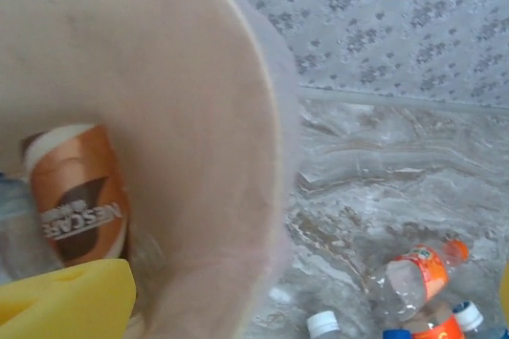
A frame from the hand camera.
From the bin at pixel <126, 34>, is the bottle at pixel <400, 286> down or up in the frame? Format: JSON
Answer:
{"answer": "down"}
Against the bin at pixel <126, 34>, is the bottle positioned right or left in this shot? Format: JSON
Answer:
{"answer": "right"}
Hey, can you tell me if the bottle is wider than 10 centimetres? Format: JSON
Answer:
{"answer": false}
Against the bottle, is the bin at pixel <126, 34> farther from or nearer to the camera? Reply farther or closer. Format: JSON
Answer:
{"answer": "closer"}
